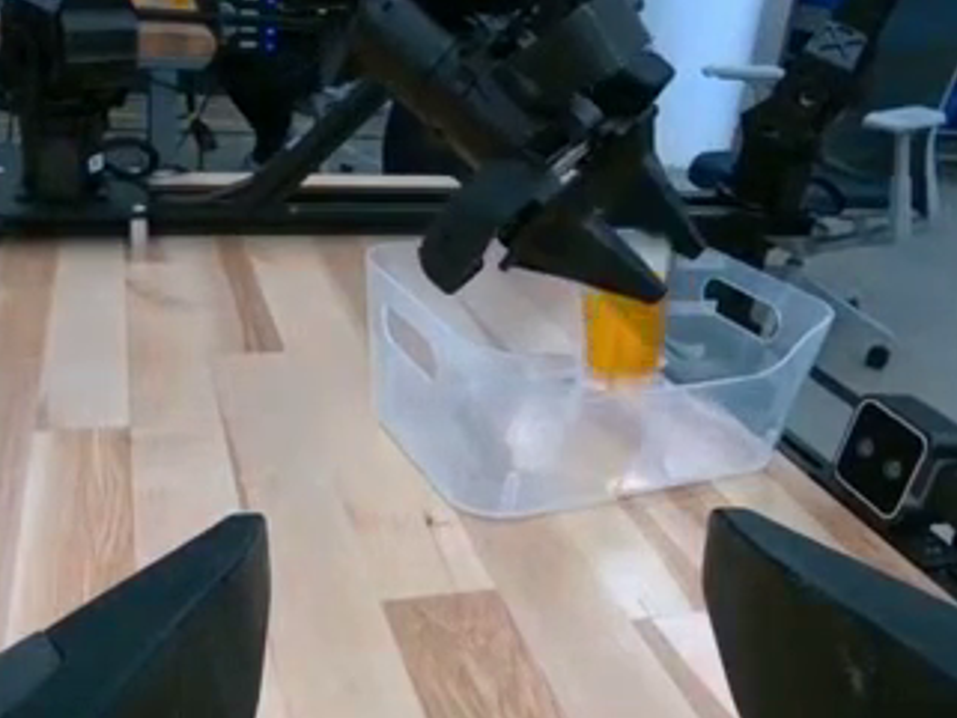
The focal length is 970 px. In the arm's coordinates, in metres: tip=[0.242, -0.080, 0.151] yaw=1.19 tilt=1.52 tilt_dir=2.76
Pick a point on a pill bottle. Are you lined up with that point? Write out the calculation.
Pill bottle: at (624, 332)
Spot straight below the gripper: below the picture
Offset right in the picture ≈ 0.104 m
Offset up in the picture ≈ 0.360 m
Picture right, in the arm's axes = (cos(yaw), sin(yaw)) = (cos(1.19), sin(1.19)) = (0.372, 0.928)
Picture up, in the arm's axes = (-sin(yaw), cos(yaw)) = (-0.928, 0.372)
Move = offset right · picture right + offset up · picture up = 0.104 · (0.372, 0.928) + 0.360 · (-0.928, 0.372) = (-0.295, 0.230) m
Goal = tip + move = (0.242, -0.080) + (-0.295, 0.230) = (-0.053, 0.150) m
Length of the move = √((-0.295)² + 0.230²) = 0.374 m
Lined up (within 0.02 m)? 0.374 ≥ 0.02, so no
